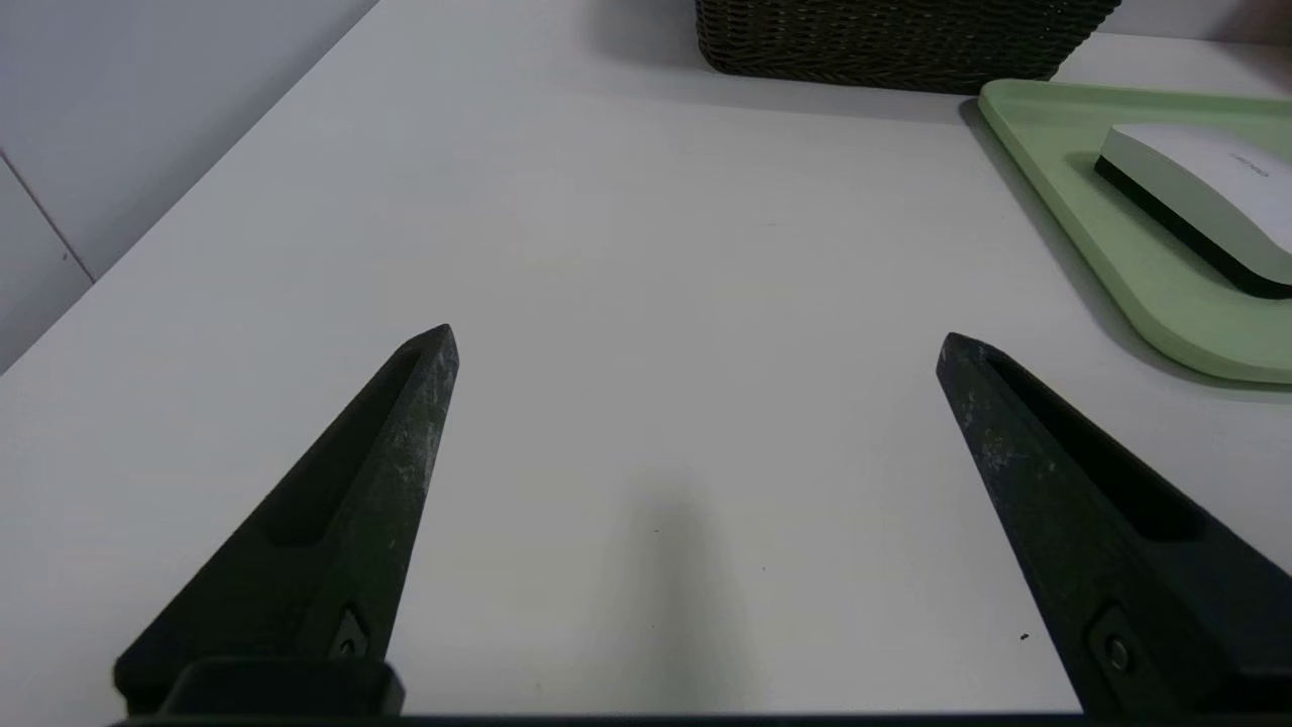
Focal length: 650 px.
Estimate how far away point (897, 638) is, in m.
0.176
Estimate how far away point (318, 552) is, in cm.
7.2
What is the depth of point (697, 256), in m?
0.293
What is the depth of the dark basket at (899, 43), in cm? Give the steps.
Actual size ≈ 23.7 cm
Edges: (701, 46), (1076, 46)
Size in the image = 1076 - 701 = 375 px
Distance from the camera = focal length × actual size / size in the image = 650 × 23.7 / 375 = 41.1 cm
